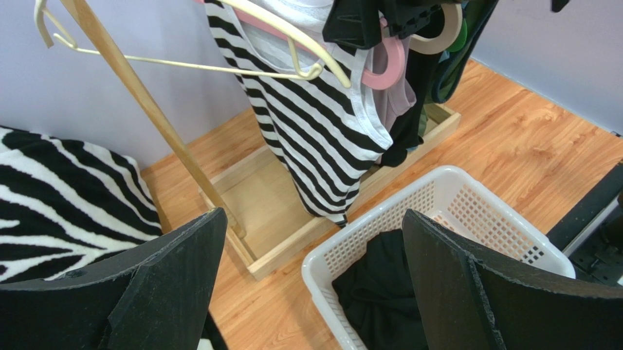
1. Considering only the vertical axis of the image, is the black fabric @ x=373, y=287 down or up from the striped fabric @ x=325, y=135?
Down
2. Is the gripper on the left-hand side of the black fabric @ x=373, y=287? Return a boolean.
True
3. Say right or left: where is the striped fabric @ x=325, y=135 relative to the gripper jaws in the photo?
Right
